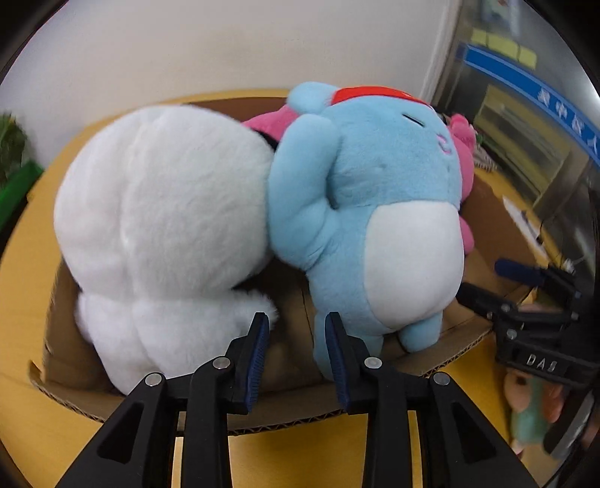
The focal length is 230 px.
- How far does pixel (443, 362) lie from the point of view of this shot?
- Its depth is about 92 millimeters.
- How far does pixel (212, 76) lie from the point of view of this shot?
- Its depth is about 516 millimeters.
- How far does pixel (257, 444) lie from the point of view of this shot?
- Its depth is about 119 millimeters.
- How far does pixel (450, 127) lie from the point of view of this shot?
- Its depth is about 211 millimeters.
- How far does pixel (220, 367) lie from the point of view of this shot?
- Its depth is about 75 millimeters.
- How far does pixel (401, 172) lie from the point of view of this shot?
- Its depth is about 103 millimeters.
